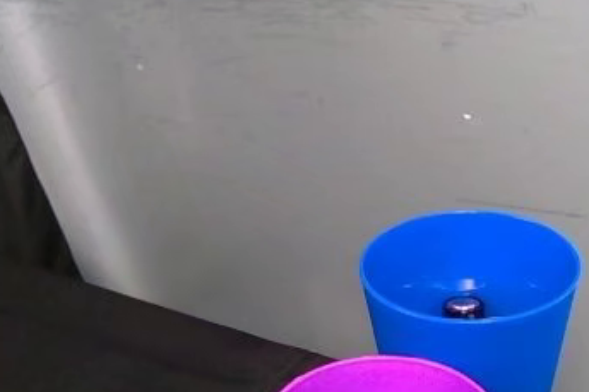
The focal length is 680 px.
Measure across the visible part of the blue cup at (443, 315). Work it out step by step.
Physical size ≈ 6.0 cm
Edges: (366, 297), (561, 343)
Size in the image = √((561 − 366)² + (343 − 297)²) = 200 px
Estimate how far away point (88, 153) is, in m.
0.93
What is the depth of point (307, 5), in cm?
63.8
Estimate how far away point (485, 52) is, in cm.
57.7
